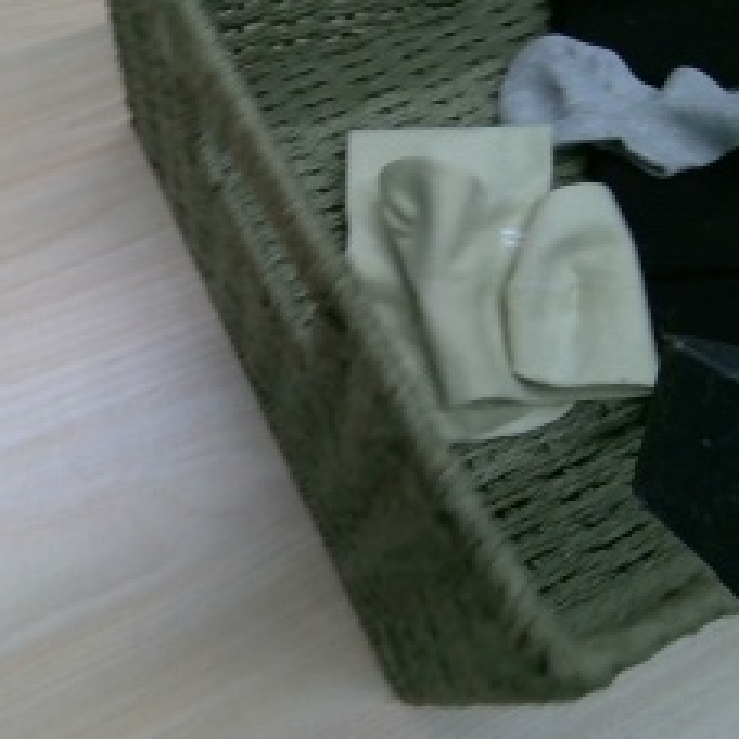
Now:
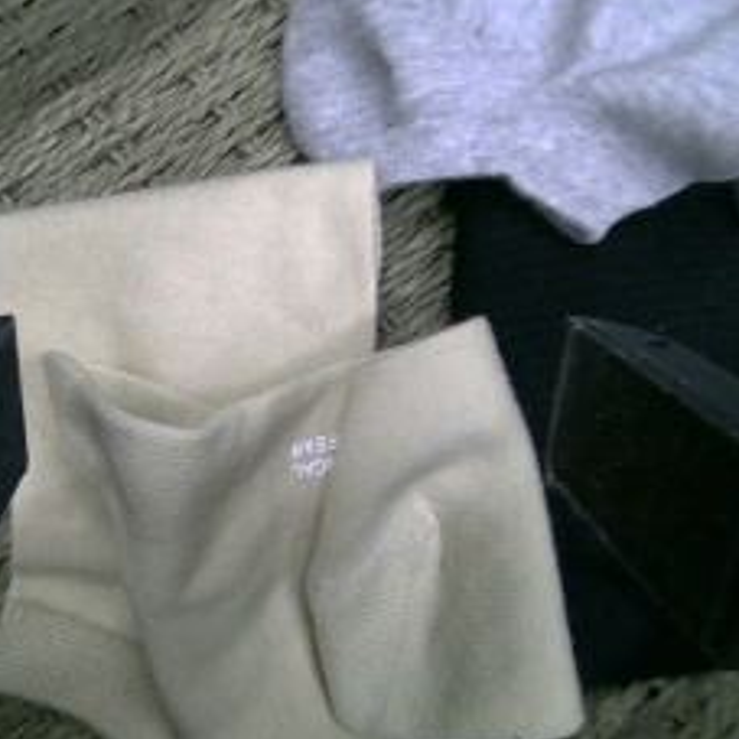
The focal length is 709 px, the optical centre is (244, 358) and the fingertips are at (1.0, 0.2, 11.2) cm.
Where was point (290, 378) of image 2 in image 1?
[503, 199]
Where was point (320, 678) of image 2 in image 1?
[507, 350]
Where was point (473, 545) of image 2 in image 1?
[599, 289]
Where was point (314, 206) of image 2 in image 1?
[520, 139]
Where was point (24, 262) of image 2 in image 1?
[363, 147]
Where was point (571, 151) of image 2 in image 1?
[655, 134]
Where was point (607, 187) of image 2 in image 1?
[675, 151]
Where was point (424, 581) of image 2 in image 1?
[569, 310]
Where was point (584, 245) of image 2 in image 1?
[659, 180]
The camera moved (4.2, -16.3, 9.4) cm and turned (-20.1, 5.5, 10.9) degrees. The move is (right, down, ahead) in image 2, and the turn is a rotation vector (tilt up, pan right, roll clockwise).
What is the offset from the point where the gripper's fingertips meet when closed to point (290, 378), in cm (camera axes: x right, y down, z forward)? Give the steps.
Match in image 1: (503, 199)
Lens distortion: small
Without the rotation = (503, 199) rotated by (20.1, -5.5, -10.9) degrees = (400, -136)
Parallax in y = -136 − 378 = -514 px
Pixels from centre = -136 − 358 = -494 px
Depth = (focal length × move down − pixels from centre × move ahead) ÷ parallax = (709 × (-16.3) − (-494) × 9.4) ÷ (-514) = (-11556.7 − (-4643.6)) ÷ (-514) = -6913.1 ÷ (-514) = 13.4 cm
Right of the camera = (x − centre x) × depth ÷ focal length = (290 − 244) × 13.4 ÷ 709 = 0.9 cm
Down from the camera = (y − centre y) × depth ÷ focal length = (378 − 358) × 13.4 ÷ 709 = 0.4 cm
From the fingertips = (right, down, depth) − fingertips = (0.9, 0.4, 13.4) − (1.0, 0.2, 11.2) = (-0.1, 0.2, 2.2) cm
Would the fingertips close on that exact spot? no
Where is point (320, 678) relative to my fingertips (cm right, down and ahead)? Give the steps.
Match in image 1: (507, 350)
Lens distortion: small
Without the rotation = (507, 350) rotated by (20.1, -5.5, -10.9) degrees = (418, 48)
Parallax in y = 48 − 678 = -630 px
Pixels from centre = 48 − 358 = -310 px
Depth = (focal length × move down − pixels from centre × move ahead) ÷ parallax = (709 × (-16.3) − (-310) × 9.4) ÷ (-630) = (-11556.7 − (-2914)) ÷ (-630) = -8642.7 ÷ (-630) = 13.7 cm
Right of the camera = (x − centre x) × depth ÷ focal length = (320 − 244) × 13.7 ÷ 709 = 1.5 cm
Down from the camera = (y − centre y) × depth ÷ focal length = (678 − 358) × 13.7 ÷ 709 = 6.2 cm
From the fingertips = (right, down, depth) − fingertips = (1.5, 6.2, 13.7) − (1.0, 0.2, 11.2) = (0.5, 6.0, 2.5) cm
Would the fingertips close on that exact spot? no
